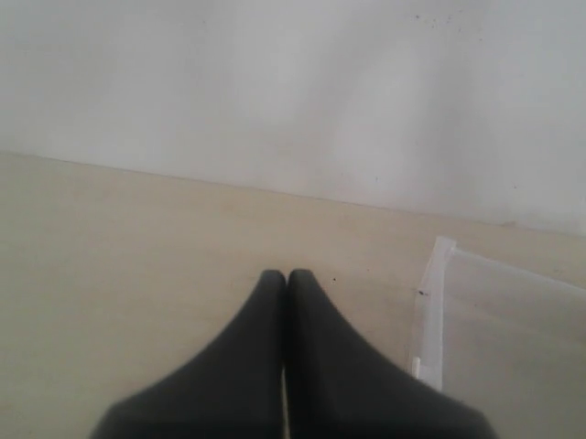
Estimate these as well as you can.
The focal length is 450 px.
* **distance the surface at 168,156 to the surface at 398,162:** 295 mm
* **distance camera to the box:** 402 mm
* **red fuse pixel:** no red fuse in view
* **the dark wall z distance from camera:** not visible
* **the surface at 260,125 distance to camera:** 558 mm
